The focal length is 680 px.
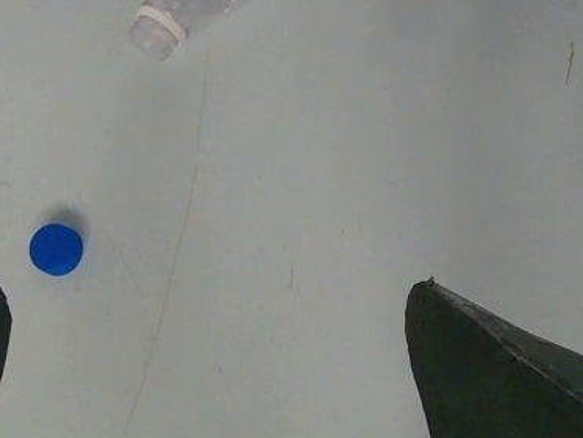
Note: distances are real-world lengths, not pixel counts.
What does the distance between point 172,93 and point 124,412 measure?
0.628 feet

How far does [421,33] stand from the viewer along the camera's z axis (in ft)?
1.327

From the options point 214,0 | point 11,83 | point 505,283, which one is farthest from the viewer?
point 11,83

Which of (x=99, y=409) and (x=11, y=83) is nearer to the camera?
(x=99, y=409)

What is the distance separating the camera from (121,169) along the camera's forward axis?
1.318ft

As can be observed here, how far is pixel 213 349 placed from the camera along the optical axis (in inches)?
14.57

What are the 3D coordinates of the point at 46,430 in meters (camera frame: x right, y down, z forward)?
(-0.139, 0.120, 0.367)

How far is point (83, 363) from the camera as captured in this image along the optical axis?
1.229ft

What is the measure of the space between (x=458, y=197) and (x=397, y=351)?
0.293 feet

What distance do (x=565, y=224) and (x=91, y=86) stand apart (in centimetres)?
28.7

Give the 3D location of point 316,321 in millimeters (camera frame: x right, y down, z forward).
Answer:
(12, 55, 369)

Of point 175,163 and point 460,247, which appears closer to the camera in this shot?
point 460,247

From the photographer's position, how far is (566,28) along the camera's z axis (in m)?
0.397

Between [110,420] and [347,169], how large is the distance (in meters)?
0.193

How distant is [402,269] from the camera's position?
37.2cm

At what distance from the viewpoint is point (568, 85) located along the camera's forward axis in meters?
0.388

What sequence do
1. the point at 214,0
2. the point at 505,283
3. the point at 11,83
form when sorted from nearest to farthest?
1. the point at 505,283
2. the point at 214,0
3. the point at 11,83

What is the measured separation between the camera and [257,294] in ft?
1.232

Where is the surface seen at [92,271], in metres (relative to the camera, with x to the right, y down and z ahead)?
(-0.118, 0.031, 0.388)

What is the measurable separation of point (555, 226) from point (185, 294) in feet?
0.661

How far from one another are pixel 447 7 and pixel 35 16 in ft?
0.871

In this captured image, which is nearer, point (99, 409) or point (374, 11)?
point (99, 409)

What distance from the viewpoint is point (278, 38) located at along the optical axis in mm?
413
